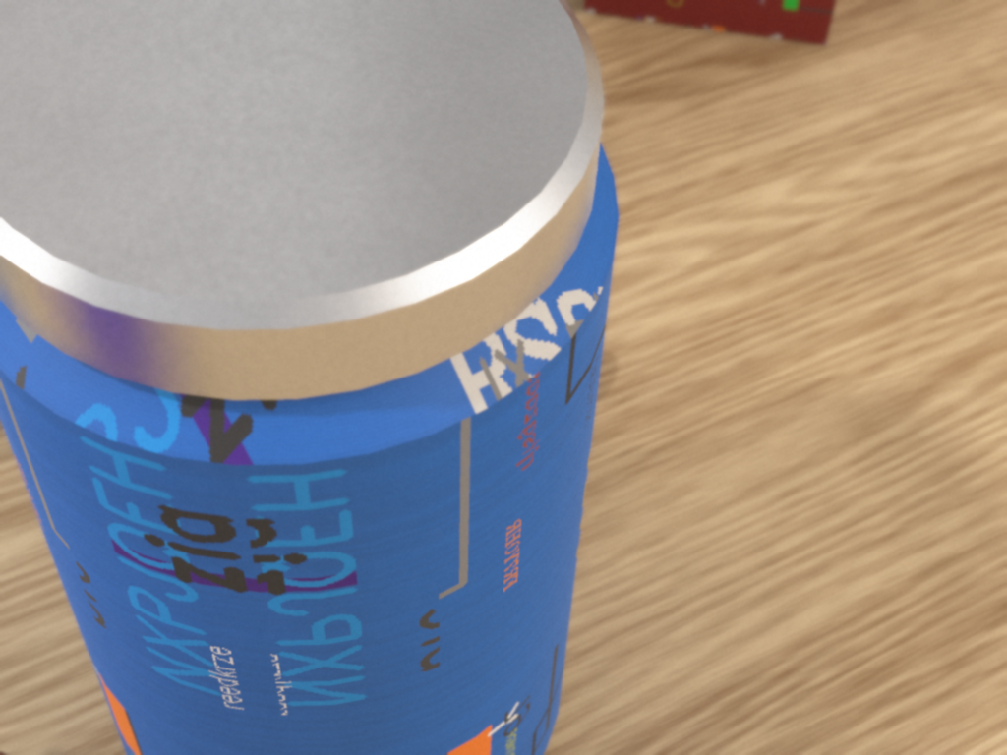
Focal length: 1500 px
depth from camera for pixel (108, 557)
I need it in mm. Number only. -> 183
From where this photo was taken, how far away is pixel (337, 224)? I need it in mm. Number only. -> 154
What's the depth of pixel (171, 668) in this frame? I need it in mm. Number only. -> 200
Find the distance between pixel (431, 104) and the camera. I need it in mm. Number only. -> 166
